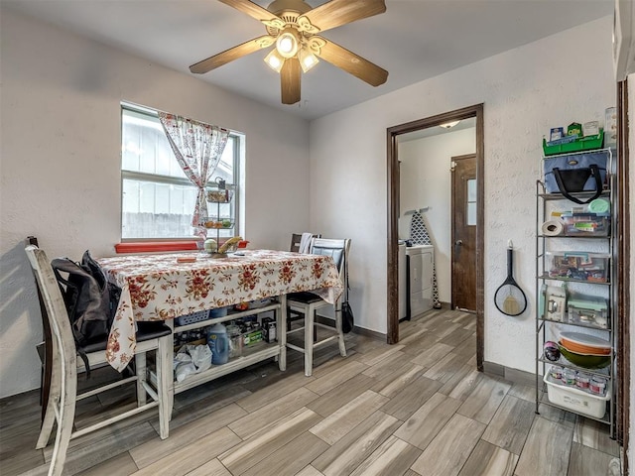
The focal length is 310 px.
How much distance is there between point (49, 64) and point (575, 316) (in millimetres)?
3841

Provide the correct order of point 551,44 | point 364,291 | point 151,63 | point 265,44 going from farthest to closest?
point 364,291, point 151,63, point 551,44, point 265,44

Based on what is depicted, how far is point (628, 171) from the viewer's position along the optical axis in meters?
1.35

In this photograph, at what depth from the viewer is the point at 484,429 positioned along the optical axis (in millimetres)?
1764

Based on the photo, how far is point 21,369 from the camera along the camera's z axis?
2.04 m

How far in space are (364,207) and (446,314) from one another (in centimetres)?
193

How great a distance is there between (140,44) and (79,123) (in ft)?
2.44

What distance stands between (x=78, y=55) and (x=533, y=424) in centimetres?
390

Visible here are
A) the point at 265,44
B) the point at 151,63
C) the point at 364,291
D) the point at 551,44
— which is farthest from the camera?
the point at 364,291

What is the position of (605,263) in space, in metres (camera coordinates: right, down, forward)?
(1.70, 0.15, 1.80)

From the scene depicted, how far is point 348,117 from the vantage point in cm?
344

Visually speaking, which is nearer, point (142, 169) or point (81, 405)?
point (81, 405)

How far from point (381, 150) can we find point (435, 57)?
94 centimetres

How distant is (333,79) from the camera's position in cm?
280

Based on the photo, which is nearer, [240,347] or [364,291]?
[240,347]

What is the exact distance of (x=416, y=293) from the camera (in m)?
3.95

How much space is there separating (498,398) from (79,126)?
3.54 metres

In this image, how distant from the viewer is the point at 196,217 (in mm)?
2822

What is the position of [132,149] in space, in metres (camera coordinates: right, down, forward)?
(-1.57, -0.76, 2.60)

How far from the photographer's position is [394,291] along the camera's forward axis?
10.2ft

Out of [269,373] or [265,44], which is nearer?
[265,44]

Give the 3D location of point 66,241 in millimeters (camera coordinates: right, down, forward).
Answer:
(-1793, 25, 2184)

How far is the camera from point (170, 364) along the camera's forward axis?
1.71 meters
